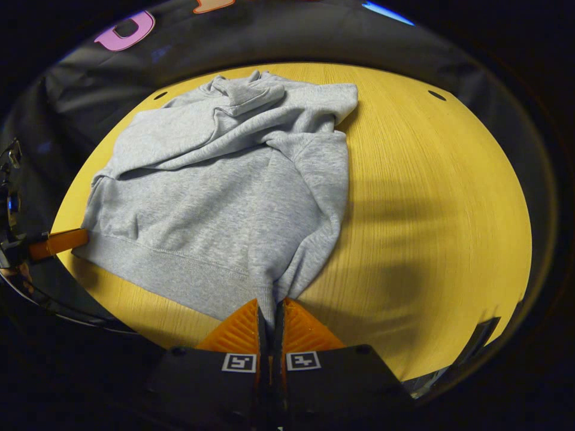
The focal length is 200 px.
How far from the camera would you say the spot at x=290, y=293 is? In m, please. Just the number. -> 0.143
How far from the camera would you say the spot at x=149, y=183 is? In m, please. Just the number. -> 0.208
How far from the camera would you say the spot at x=380, y=112 is? In m, please. Just the number. -> 0.245
How far from the camera would you say the spot at x=109, y=278 is? In m, please. Just the number. -> 0.159
How far from the camera would you say the spot at x=320, y=351 is? In m, please. Just the number. -> 0.065
How far from the camera would you say the spot at x=231, y=273 is? In m, please. Just the number. -> 0.153
